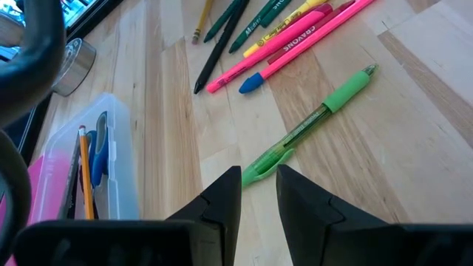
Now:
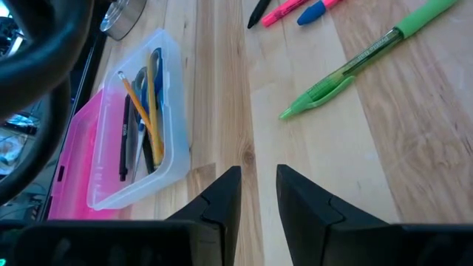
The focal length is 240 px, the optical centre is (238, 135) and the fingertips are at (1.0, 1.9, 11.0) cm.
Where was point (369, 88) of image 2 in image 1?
[308, 159]
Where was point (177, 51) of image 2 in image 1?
[125, 114]
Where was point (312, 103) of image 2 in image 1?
[258, 175]
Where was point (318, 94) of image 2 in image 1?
[262, 167]
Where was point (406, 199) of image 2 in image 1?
out of view
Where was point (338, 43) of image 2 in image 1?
[277, 113]
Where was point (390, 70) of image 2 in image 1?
[324, 142]
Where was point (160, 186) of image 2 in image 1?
out of view
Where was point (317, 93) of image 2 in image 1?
[262, 166]
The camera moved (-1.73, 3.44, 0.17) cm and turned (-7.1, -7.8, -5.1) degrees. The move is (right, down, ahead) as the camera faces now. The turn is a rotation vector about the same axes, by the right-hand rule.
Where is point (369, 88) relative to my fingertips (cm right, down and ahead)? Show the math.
Match in image 1: (308, 159)
Lens distortion: small
Corrected for the turn = (308, 159) rotated by (7.1, 7.8, 5.1) degrees = (343, 138)
Parallax in y = 138 − 88 = 50 px
Pixels from centre = 138 − 135 = 3 px
Depth = (focal length × move down − pixels from centre × move ahead) / parallax = (240 × 3.44 − 3 × 0.17) / 50 = (825.6 − 0.51) / 50 = 825.09 / 50 = 16.5 cm
Right of the camera = (x − centre x) × depth / focal length = (369 − 238) × 16.5 / 240 = 9.0 cm
Down from the camera = (y − centre y) × depth / focal length = (88 − 135) × 16.5 / 240 = -3.2 cm
From the fingertips = (right, down, depth) − fingertips = (9.0, -3.2, 16.5) − (1.0, 1.9, 11.0) = (8.0, -5.1, 5.5) cm
Would the fingertips close on that exact spot? no
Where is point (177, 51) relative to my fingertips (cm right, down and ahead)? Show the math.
Match in image 1: (125, 114)
Lens distortion: small
Corrected for the turn = (125, 114) rotated by (7.1, 7.8, 5.1) degrees = (164, 77)
Parallax in y = 77 − 51 = 26 px
Pixels from centre = 77 − 135 = -58 px
Depth = (focal length × move down − pixels from centre × move ahead) / parallax = (240 × 3.44 − (-58) × 0.17) / 26 = (825.6 − (-9.86)) / 26 = 835.46 / 26 = 32.1 cm
Right of the camera = (x − centre x) × depth / focal length = (177 − 238) × 32.1 / 240 = -8.2 cm
Down from the camera = (y − centre y) × depth / focal length = (51 − 135) × 32.1 / 240 = -11.2 cm
From the fingertips = (right, down, depth) − fingertips = (-8.2, -11.2, 32.1) − (1.0, 1.9, 11.0) = (-9.2, -13.1, 21.1) cm
Would the fingertips close on that exact spot? no
